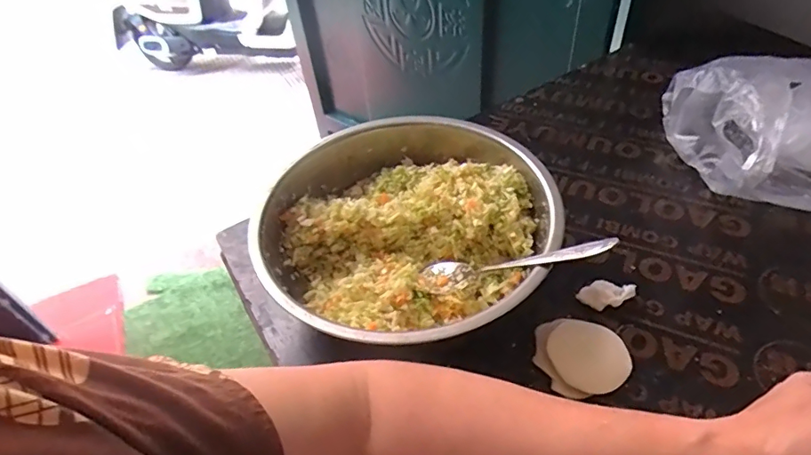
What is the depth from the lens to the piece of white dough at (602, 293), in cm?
43.4
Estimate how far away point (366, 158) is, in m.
0.40
